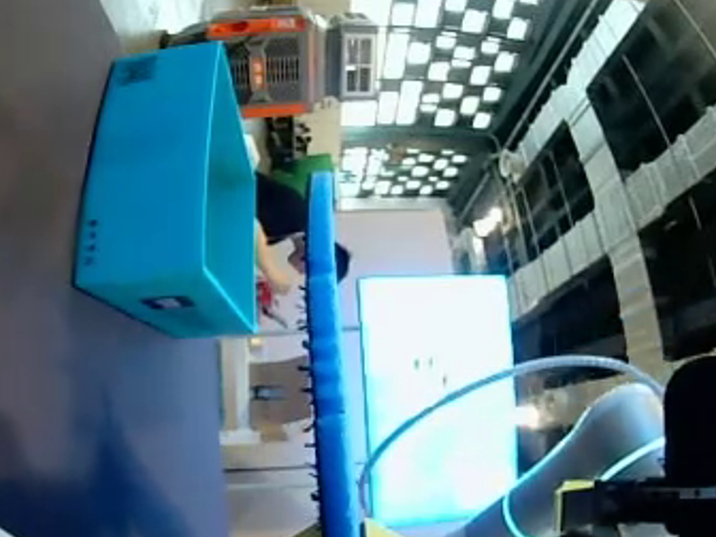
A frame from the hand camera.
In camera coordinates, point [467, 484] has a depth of 1676 mm.
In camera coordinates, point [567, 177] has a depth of 6536 mm.
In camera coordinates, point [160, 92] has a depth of 452 mm.
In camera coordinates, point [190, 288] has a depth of 442 mm.
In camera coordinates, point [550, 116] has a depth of 6676 mm.
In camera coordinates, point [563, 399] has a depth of 5612 mm.
